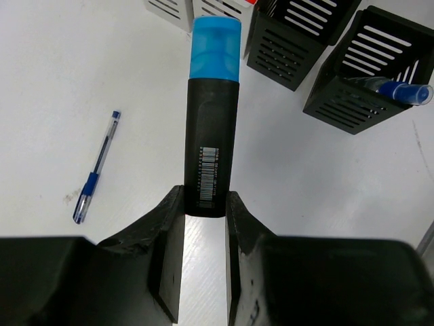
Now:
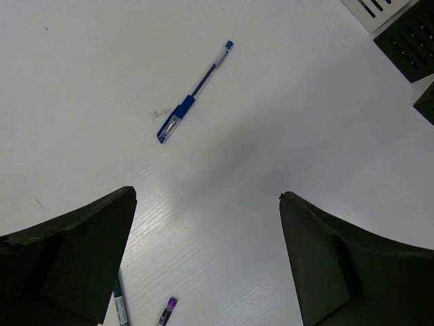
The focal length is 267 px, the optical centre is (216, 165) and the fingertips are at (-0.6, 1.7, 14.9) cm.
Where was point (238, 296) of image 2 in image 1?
out of view
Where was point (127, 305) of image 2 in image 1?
out of view
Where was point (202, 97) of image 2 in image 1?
[105, 169]
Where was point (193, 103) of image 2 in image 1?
[98, 178]
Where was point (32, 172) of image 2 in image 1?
out of view
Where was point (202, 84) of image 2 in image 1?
[101, 158]
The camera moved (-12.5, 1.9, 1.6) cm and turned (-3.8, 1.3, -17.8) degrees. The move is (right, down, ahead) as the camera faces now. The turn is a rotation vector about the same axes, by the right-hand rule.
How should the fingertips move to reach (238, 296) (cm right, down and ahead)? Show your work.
In image 1: out of view, so can't triangulate
Depth ≈ 30.9 cm
Right of the camera = (x − centre x) × depth ÷ focal length = (238 − 216) × 30.9 ÷ 267 = 2.5 cm
Down from the camera = (y − centre y) × depth ÷ focal length = (296 − 165) × 30.9 ÷ 267 = 15.2 cm
From the fingertips = (right, down, depth) − fingertips = (2.5, 15.2, 30.9) − (-0.6, 1.7, 14.9) = (3.1, 13.5, 16.0) cm
Between the fingers? no
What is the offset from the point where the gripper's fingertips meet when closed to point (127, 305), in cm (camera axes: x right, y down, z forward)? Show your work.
In image 1: out of view, so can't triangulate
Depth ≈ 30.2 cm
Right of the camera ≈ -10.2 cm
Down from the camera ≈ 16.1 cm
From the fingertips = (right, down, depth) − fingertips = (-10.2, 16.1, 30.2) − (-0.6, 1.7, 14.9) = (-9.6, 14.4, 15.3) cm
Between the fingers? no
